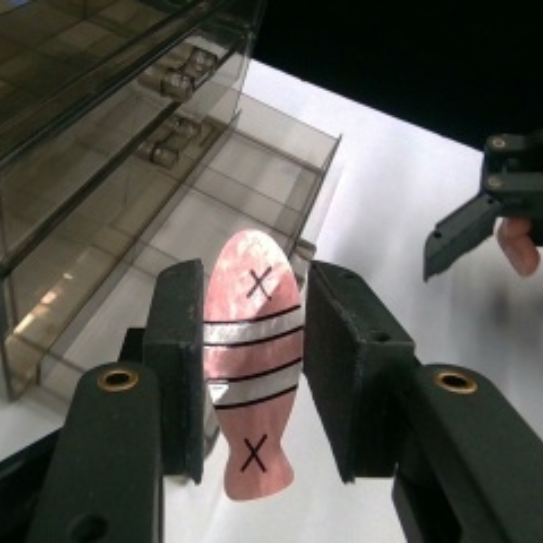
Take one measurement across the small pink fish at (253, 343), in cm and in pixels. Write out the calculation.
Real span ≈ 5.4 cm
Opposite edges: (253, 229), (253, 498)
Apparent span = 498 - 229 = 269 px
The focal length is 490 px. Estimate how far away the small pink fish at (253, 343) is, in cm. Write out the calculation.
Depth = focal length * real span / apparent span = 490 * 5.4 / 269 = 9.8 cm
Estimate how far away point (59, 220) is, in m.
0.153
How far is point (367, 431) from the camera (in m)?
0.076
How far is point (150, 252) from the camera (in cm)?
24.4
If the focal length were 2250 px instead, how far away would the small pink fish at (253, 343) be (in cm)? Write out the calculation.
Depth = focal length * real span / apparent span = 2250 * 5.4 / 269 = 45.2 cm
